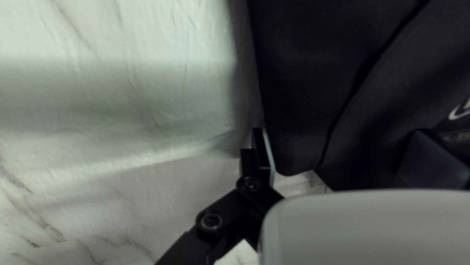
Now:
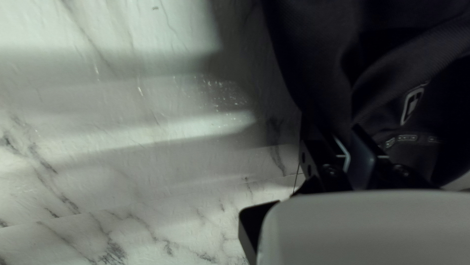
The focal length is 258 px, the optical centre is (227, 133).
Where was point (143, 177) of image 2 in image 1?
[141, 194]
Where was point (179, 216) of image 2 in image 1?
hidden
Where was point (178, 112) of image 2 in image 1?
[183, 111]
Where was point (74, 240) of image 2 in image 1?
out of view
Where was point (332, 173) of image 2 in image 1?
on the gripper
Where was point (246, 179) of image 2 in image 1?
hidden
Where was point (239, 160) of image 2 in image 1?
hidden
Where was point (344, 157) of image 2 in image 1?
on the gripper
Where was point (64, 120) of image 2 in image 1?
[36, 124]
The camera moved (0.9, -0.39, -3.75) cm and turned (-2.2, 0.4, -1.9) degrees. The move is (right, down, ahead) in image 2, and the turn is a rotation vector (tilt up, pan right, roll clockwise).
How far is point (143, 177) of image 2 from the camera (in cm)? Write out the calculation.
Match in image 1: (141, 194)
Lens distortion: small
Without the rotation = (141, 194) rotated by (2.2, -0.4, 1.9) degrees = (138, 181)
Shift in x = 138 - 143 = -5 px, too small to triangulate
Depth by eye ≈ 20.2 cm
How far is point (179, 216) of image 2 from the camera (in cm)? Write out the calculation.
Match in image 1: hidden, so can't triangulate
Depth by eye ≈ 24.0 cm
